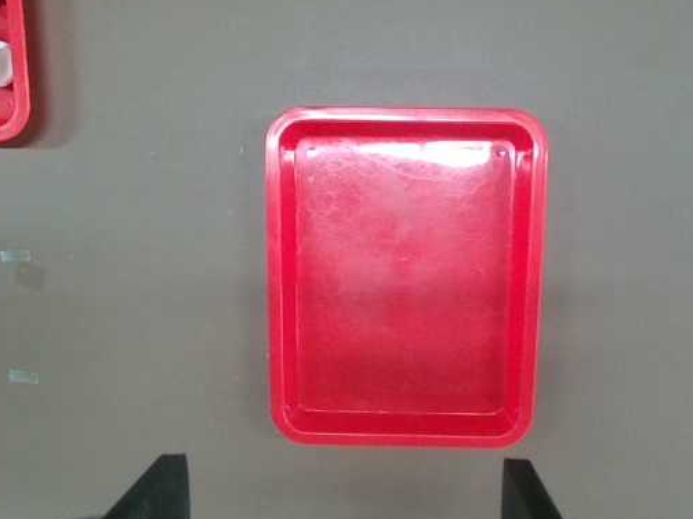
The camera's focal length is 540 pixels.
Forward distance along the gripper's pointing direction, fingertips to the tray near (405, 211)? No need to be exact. 38 centimetres
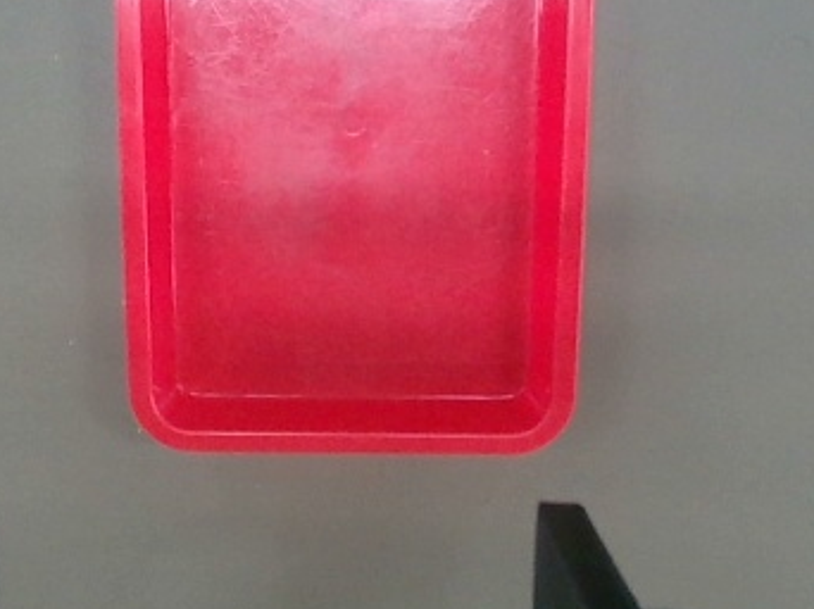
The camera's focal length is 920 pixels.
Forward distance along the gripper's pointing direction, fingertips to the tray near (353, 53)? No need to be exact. 39 centimetres
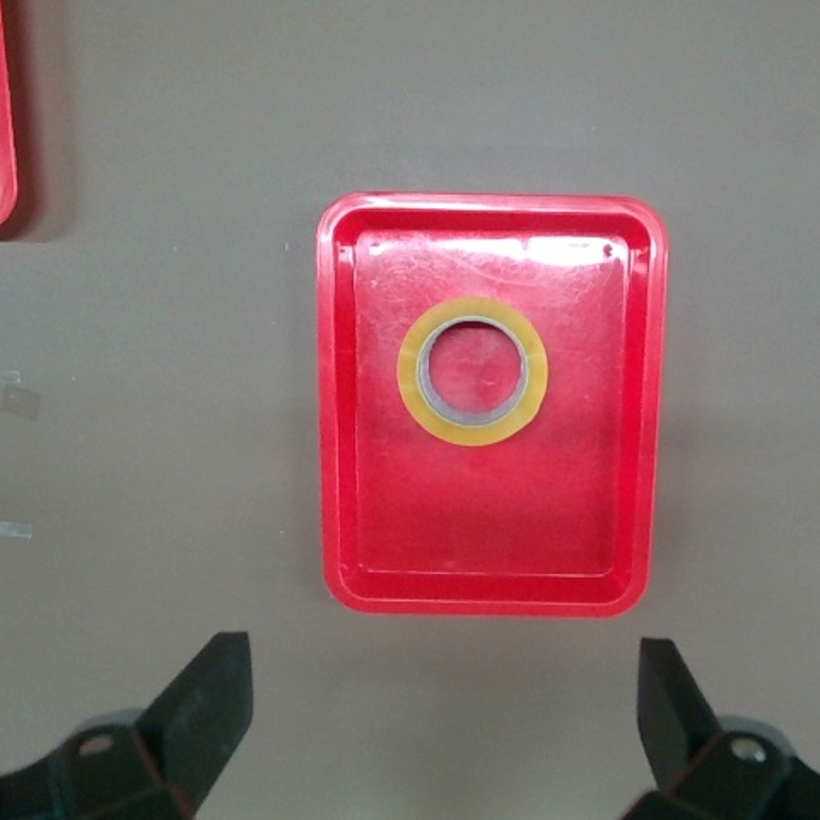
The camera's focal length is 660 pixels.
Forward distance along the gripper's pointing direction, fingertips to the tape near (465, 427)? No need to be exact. 33 centimetres
